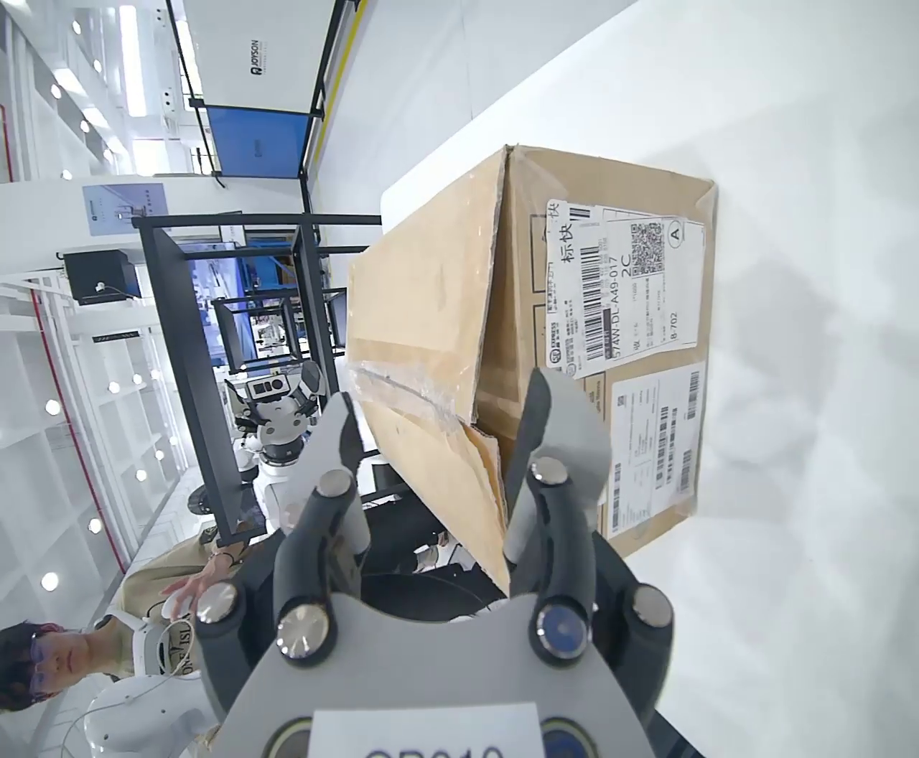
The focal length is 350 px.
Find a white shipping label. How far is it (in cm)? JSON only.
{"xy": [624, 286], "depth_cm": 18.5}
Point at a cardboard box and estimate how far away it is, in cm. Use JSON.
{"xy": [429, 286], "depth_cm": 20.7}
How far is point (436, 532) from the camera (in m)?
1.040
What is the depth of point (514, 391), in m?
0.169
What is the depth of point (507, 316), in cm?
16.3
